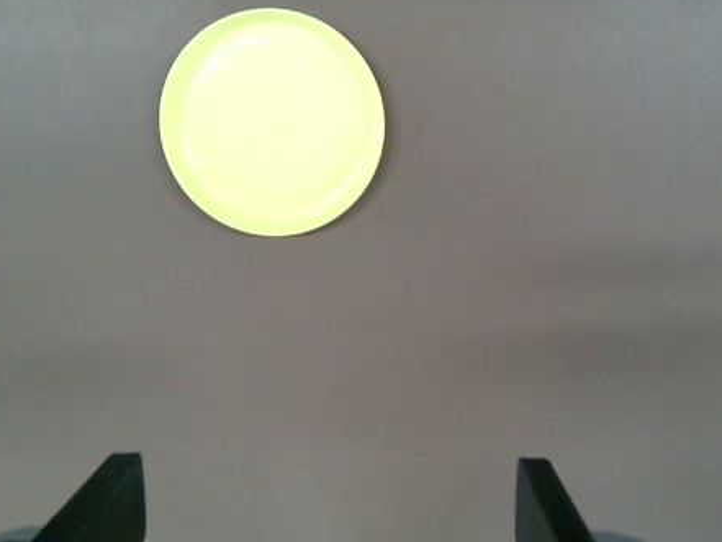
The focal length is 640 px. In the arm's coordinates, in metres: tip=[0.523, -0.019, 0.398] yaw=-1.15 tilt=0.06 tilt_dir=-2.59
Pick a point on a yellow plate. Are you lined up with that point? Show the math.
Yellow plate: pixel (270, 102)
Going straight down, the gripper lands at: (358, 229)
Offset right in the picture: about -0.071 m
Offset up in the picture: about 0.111 m
Picture right, in the arm's axes = (cos(yaw), sin(yaw)) = (cos(-1.15), sin(-1.15)) = (0.408, -0.913)
Picture up, in the arm's axes = (-sin(yaw), cos(yaw)) = (0.913, 0.408)
Move = offset right * picture right + offset up * picture up = -0.071 * (0.408, -0.913) + 0.111 * (0.913, 0.408) = (0.072, 0.110) m
Goal = tip + move = (0.523, -0.019) + (0.072, 0.110) = (0.595, 0.091) m
Distance to move = sqrt(0.072^2 + 0.110^2) = 0.131 m
Lined up (within 0.02 m)? 0.131 >= 0.02, so no
